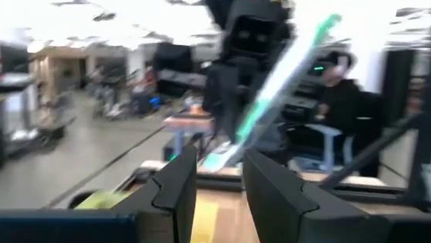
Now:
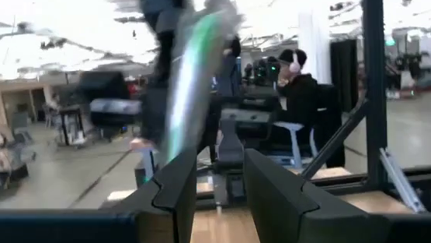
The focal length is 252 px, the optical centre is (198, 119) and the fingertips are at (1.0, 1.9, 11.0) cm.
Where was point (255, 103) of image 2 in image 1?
[304, 90]
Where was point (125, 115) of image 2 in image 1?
[186, 87]
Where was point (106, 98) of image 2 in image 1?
[172, 69]
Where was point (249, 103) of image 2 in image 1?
[299, 90]
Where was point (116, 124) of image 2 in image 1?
[174, 94]
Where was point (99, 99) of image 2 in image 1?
[167, 69]
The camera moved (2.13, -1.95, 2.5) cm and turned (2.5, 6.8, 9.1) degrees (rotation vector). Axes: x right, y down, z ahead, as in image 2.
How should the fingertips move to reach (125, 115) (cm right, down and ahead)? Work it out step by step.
Match in image 1: (186, 87)
Lens distortion: small
Without the rotation = (186, 87) rotated by (-2.5, -6.8, -9.1) degrees = (152, 102)
Parallax in x = 152 - 125 = 27 px
Pixels from centre = 152 - 198 = -46 px
Depth = (focal length * move right - pixels from centre * move ahead) / parallax = (252 * 2.13 - (-46) * 2.5) / 27 = (536.76 - (-115)) / 27 = 651.76 / 27 = 24.1 cm
Right of the camera = (x - centre x) * depth / focal length = (125 - 198) * 24.1 / 252 = -7.0 cm
Down from the camera = (y - centre y) * depth / focal length = (115 - 119) * 24.1 / 252 = -0.4 cm
From the fingertips = (right, down, depth) - fingertips = (-7.0, -0.4, 24.1) - (1.0, 1.9, 11.0) = (-8.0, -2.3, 13.1) cm
Would closing now pinch that exact spot? no
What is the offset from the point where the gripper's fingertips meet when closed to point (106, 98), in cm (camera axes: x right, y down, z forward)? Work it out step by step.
Match in image 1: (172, 69)
Lens distortion: small
Without the rotation = (172, 69) rotated by (-2.5, -6.8, -9.1) degrees = (135, 87)
Parallax in x = 135 - 106 = 29 px
Pixels from centre = 135 - 198 = -63 px
Depth = (focal length * move right - pixels from centre * move ahead) / parallax = (252 * 2.13 - (-63) * 2.5) / 29 = (536.76 - (-157.5)) / 29 = 694.26 / 29 = 23.9 cm
Right of the camera = (x - centre x) * depth / focal length = (106 - 198) * 23.9 / 252 = -8.7 cm
Down from the camera = (y - centre y) * depth / focal length = (98 - 119) * 23.9 / 252 = -2.0 cm
From the fingertips = (right, down, depth) - fingertips = (-8.7, -2.0, 23.9) - (1.0, 1.9, 11.0) = (-9.7, -3.9, 12.9) cm
Would closing now pinch that exact spot? no
